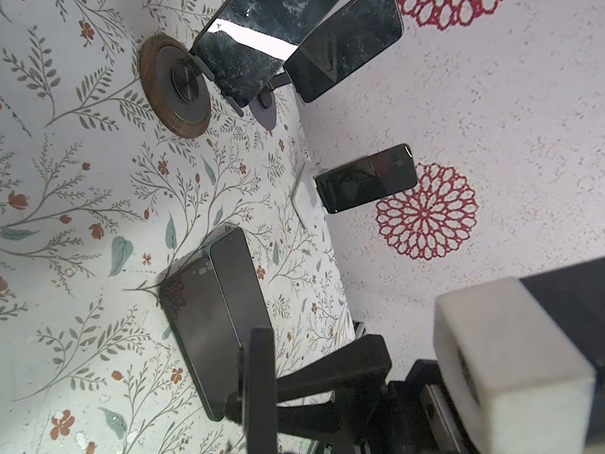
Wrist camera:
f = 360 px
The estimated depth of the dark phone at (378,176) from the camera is 21.4 inches.
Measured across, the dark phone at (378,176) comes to 2.6 inches.
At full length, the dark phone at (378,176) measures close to 5.8 inches.
